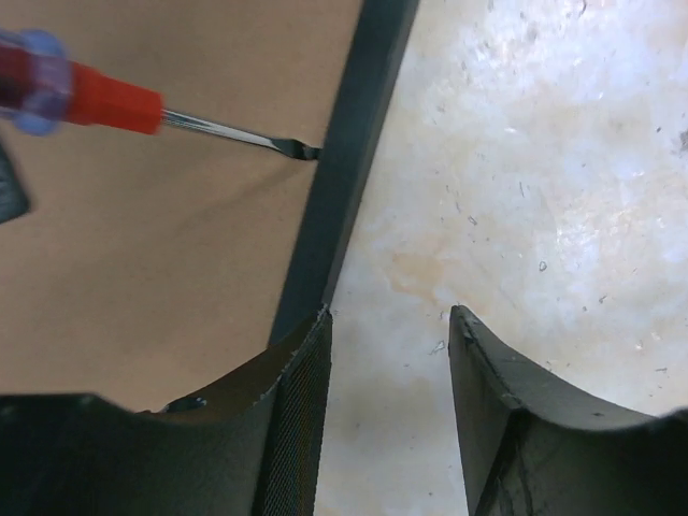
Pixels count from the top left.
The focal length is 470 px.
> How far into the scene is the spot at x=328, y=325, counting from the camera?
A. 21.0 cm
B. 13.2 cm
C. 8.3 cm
B.
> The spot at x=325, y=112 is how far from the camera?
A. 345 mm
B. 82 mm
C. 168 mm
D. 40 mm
C.
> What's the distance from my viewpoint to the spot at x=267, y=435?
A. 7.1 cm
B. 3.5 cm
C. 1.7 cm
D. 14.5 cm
A.
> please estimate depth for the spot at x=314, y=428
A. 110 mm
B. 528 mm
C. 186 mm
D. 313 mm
A.
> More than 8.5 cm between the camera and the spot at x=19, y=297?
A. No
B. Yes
B.
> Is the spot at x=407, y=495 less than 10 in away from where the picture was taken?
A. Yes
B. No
A.
